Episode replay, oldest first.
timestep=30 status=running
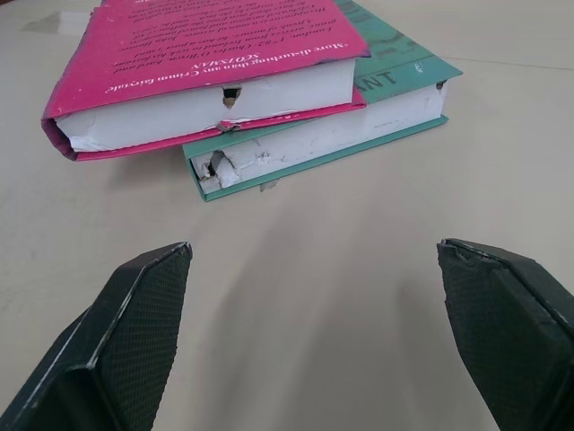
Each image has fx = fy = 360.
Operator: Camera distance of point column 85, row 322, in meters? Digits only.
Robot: 0.062
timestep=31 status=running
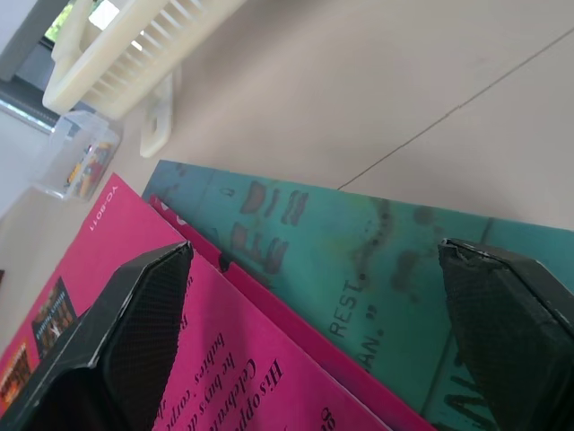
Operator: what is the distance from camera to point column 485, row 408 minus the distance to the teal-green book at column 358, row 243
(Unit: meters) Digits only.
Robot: -0.034
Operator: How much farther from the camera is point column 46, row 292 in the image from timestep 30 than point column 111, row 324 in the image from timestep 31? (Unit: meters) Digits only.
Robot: 0.096
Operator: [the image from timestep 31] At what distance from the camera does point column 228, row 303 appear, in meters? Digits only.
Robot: 0.109
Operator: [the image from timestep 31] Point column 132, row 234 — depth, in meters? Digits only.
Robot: 0.164
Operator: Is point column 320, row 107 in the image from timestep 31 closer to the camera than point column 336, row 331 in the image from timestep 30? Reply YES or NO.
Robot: NO
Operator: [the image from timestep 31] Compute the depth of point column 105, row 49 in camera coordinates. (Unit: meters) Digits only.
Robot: 0.204
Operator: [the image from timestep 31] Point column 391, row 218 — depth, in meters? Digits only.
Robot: 0.109
